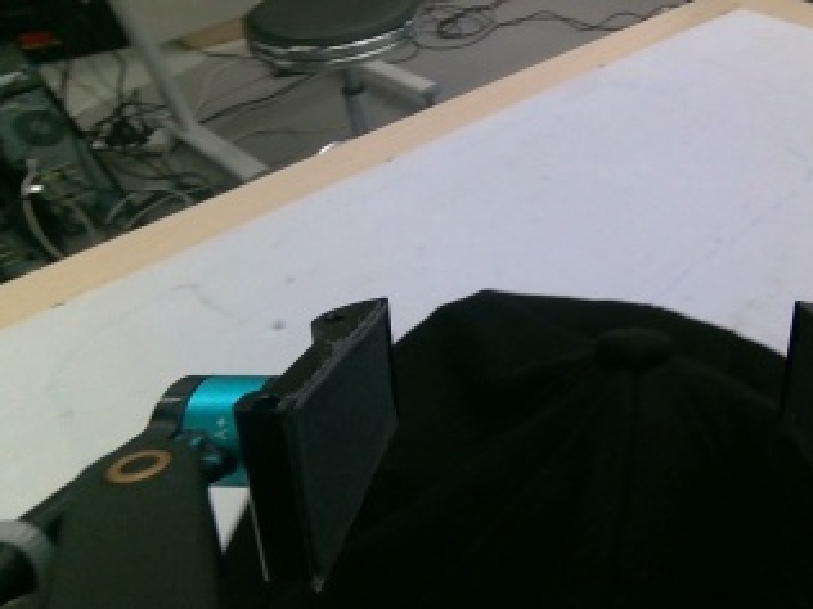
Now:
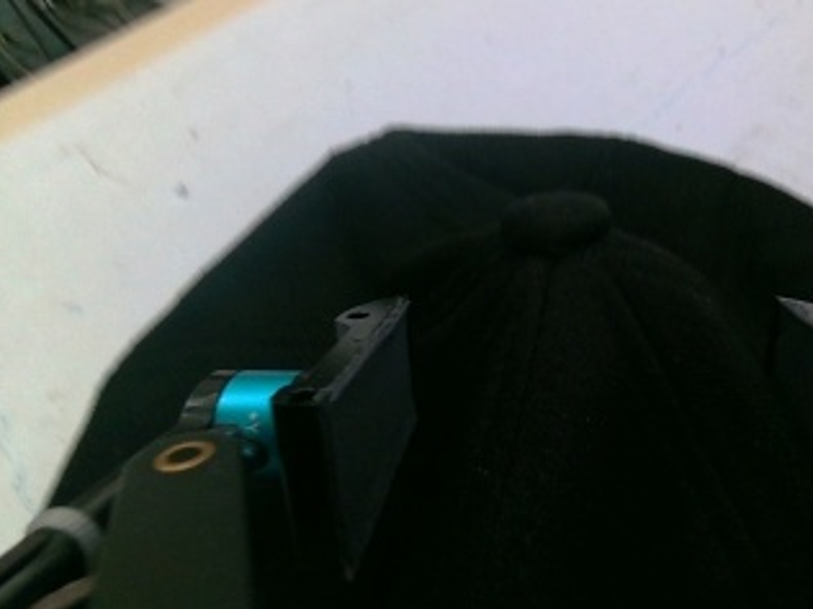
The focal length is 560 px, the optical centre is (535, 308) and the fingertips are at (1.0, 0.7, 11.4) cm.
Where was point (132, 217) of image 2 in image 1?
[233, 344]
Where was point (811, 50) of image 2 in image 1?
[789, 243]
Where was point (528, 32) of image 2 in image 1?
[566, 218]
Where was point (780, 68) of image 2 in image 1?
[766, 256]
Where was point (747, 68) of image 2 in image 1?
[739, 254]
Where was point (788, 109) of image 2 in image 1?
[774, 288]
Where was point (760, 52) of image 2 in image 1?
[749, 243]
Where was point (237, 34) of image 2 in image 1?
[329, 204]
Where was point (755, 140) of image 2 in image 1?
[749, 310]
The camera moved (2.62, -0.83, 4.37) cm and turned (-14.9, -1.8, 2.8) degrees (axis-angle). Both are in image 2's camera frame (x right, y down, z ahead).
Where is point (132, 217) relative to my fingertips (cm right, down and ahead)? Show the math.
Same point in image 1: (233, 344)
Lens distortion: small
Corrected for the turn = (233, 344) rotated by (14.9, 1.8, -2.8) degrees = (250, 212)
Disparity in x = 250 - 132 = 118 px
Pixels from centre = 250 - 535 = -285 px
Depth = (focal length × move right - pixels from centre × move ahead) / disparity = (560 × 2.62 - (-285) × 4.37) / 118 = (1467.2 - (-1245.45)) / 118 = 2712.65 / 118 = 23.0 cm
Right of the camera ≈ -16.7 cm
Down from the camera ≈ -3.8 cm
From the fingertips = (right, down, depth) - fingertips = (-16.7, -3.8, 23.0) - (1.0, 0.7, 11.4) = (-17.7, -4.5, 11.6) cm
Between the fingers? no
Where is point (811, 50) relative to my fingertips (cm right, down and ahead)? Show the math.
Same point in image 1: (789, 243)
Lens distortion: small, but the shift is too small to rely on once the turn is undone
Estimated depth ≈ 23.6 cm
Right of the camera ≈ 11.8 cm
Down from the camera ≈ -11.0 cm
From the fingertips = (right, down, depth) - fingertips = (11.8, -11.0, 23.6) - (1.0, 0.7, 11.4) = (10.8, -11.7, 12.2) cm
Between the fingers? no
